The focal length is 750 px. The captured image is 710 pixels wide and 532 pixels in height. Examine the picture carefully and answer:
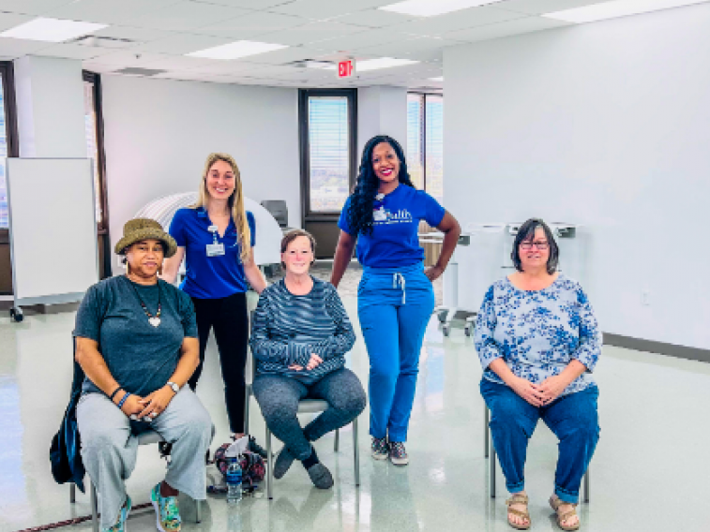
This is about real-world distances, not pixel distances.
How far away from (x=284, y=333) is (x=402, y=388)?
0.68 metres

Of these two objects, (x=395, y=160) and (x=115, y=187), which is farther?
(x=115, y=187)

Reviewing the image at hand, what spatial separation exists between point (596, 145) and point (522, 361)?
11.9ft

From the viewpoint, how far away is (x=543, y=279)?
299 cm

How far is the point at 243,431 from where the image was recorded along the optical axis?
3.41 m

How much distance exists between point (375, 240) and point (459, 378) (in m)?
1.97

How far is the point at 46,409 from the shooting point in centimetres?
449

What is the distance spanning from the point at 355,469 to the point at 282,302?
798mm

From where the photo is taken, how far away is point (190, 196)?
8.47 meters

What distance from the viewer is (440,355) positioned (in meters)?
5.76

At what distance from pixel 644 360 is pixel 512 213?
5.92ft

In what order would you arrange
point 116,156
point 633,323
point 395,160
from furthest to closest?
point 116,156 → point 633,323 → point 395,160

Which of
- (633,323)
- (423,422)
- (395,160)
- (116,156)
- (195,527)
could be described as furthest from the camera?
(116,156)

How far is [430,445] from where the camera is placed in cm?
376

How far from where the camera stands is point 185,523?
9.53ft

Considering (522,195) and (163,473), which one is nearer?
(163,473)

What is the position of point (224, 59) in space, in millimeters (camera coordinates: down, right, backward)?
(-2247, -1416, -8135)

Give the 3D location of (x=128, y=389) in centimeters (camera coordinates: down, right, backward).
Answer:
(46, -84, -277)

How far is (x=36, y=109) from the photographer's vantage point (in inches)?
308

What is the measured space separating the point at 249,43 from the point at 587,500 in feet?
18.4

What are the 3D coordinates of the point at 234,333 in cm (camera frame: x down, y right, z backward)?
(30, -54, -334)

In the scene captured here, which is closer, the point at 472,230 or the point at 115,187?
the point at 472,230

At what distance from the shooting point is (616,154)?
5.92 meters
